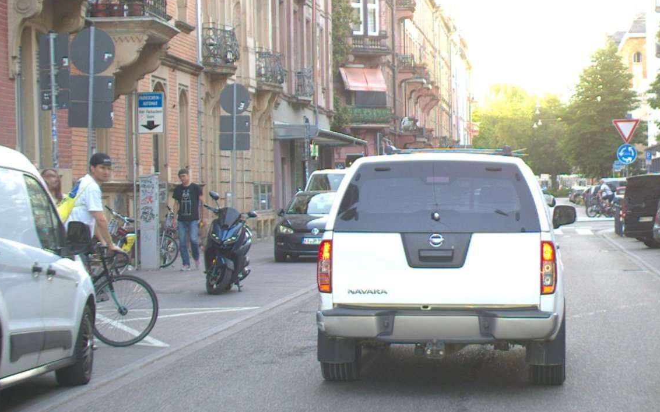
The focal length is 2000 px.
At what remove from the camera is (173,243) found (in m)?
35.9

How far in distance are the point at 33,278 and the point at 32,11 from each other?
15959mm

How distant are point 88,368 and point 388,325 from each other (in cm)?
232

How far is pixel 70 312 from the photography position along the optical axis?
45.6 feet

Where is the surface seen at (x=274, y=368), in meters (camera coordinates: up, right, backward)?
(-1.34, -0.46, -16.64)

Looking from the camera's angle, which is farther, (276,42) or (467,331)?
(276,42)

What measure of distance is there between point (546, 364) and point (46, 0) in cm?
1529

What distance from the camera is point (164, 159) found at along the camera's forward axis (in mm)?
39078

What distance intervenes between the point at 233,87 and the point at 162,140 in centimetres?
790

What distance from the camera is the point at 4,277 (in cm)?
1213

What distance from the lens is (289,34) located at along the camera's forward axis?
2284 inches

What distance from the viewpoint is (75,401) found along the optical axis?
45.5 ft

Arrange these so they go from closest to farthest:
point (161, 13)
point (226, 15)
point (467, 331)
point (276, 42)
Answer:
point (467, 331)
point (161, 13)
point (226, 15)
point (276, 42)

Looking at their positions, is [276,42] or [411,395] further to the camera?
[276,42]

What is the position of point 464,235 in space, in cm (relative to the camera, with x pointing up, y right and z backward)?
(-21, 95, -1405)

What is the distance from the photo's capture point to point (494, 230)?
1402cm

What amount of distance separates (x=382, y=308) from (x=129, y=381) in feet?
8.17

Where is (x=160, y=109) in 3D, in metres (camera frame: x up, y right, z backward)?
(1.73, -3.03, -35.97)

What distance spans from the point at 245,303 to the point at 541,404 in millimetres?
11528

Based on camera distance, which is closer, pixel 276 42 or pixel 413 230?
pixel 413 230

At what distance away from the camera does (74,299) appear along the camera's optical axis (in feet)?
46.2

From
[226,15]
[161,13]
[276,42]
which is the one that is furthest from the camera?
[276,42]

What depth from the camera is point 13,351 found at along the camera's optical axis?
12276 millimetres
